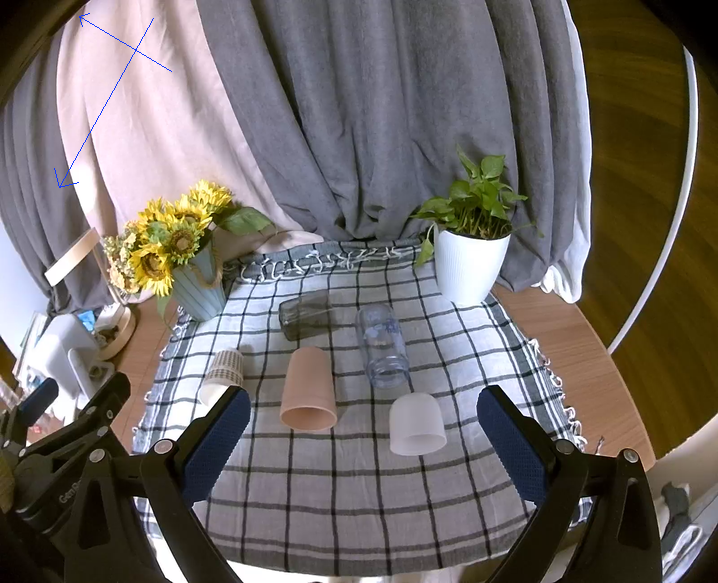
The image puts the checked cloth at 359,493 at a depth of twenty-eight centimetres.
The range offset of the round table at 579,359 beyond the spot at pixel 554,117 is nine centimetres.
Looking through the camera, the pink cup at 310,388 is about thirty-three centimetres away.
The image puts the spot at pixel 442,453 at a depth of thirty-one centimetres.
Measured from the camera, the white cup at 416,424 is twenty-nine centimetres away.
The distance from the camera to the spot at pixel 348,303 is fifty-four centimetres.
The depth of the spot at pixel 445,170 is fifty-one centimetres.
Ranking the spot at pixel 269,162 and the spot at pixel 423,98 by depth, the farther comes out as the spot at pixel 269,162.
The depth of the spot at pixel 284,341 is forty-eight centimetres.
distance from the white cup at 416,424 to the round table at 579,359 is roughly thirty-five centimetres
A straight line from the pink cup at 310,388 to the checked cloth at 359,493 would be fifteen centimetres long.
